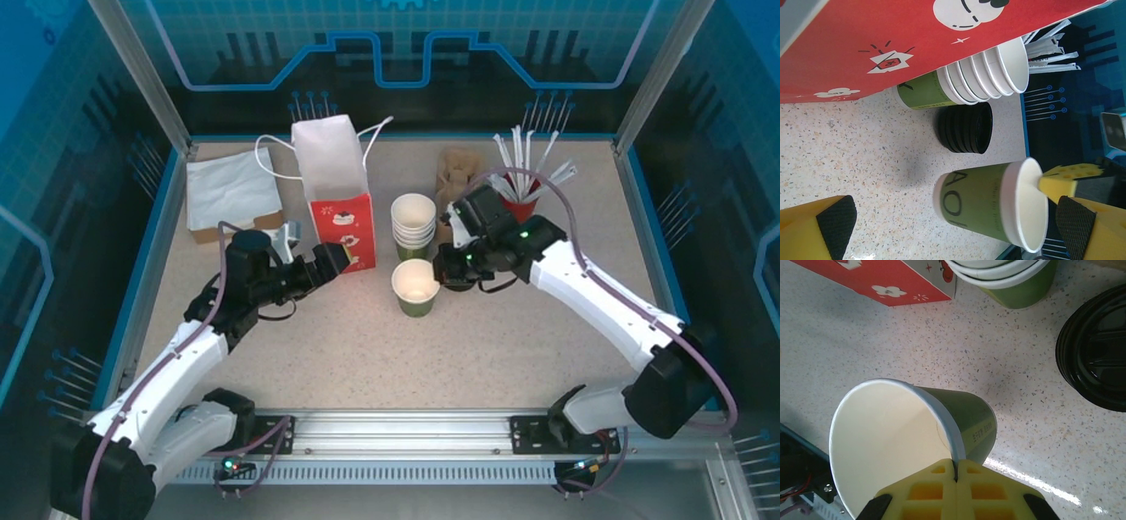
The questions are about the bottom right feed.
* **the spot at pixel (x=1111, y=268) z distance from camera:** 20.1 centimetres
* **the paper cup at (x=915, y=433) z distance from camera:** 17.7 centimetres
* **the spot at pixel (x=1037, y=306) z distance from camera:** 23.2 centimetres
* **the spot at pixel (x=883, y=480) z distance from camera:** 14.7 centimetres
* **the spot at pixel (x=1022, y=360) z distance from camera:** 24.2 centimetres
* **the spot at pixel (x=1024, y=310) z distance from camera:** 23.7 centimetres
